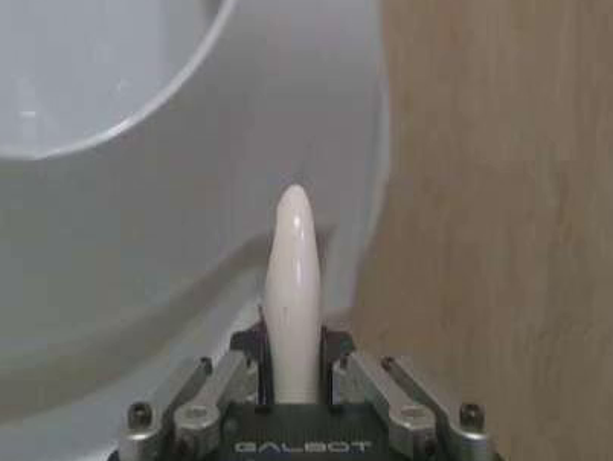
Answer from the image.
Q: What's the straight distance from point <491, 3> over to the toilet brush at <296, 277>?
A: Estimated: 41.6 centimeters.
Q: whats closer to the camera point <583, 35> or the toilet brush at <296, 277>
A: Pretty sure it's the toilet brush at <296, 277>.
Q: Please verify whether the lens is less than 84 centimeters from point <488, 104>. (Y/N)
A: Y
Q: Give me the direct distance from point <580, 243> to point <446, 345>.
A: About 16.5 centimeters, straight-line.
Q: How far back from the lens is point <491, 3>?
A: Roughly 49.6 centimeters from the viewpoint.
